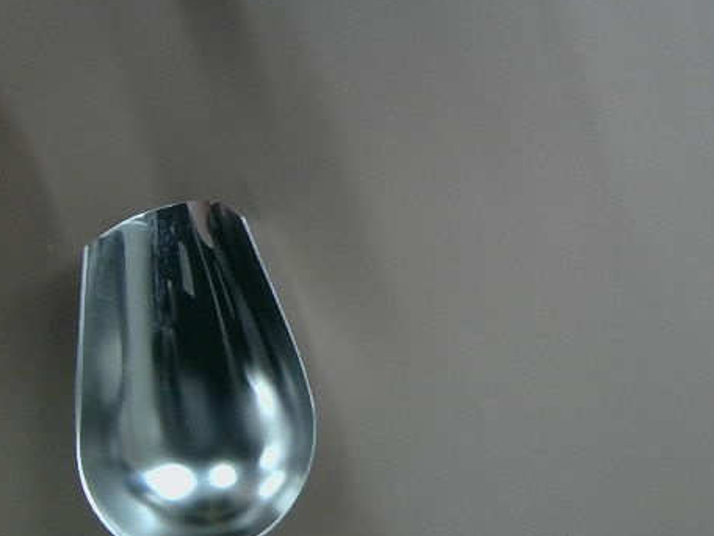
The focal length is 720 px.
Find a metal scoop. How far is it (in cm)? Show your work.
Location: (194, 392)
Endpoints: (77, 405), (312, 405)
Span in pixels = 312 − 77 = 235 px
Actual span ≈ 9.7 cm
Depth = focal length × actual span ÷ span in pixels = 720 × 9.7 ÷ 235 = 29.7 cm
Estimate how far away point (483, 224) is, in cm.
34.1
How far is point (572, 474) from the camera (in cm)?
34.7
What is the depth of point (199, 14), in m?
0.33
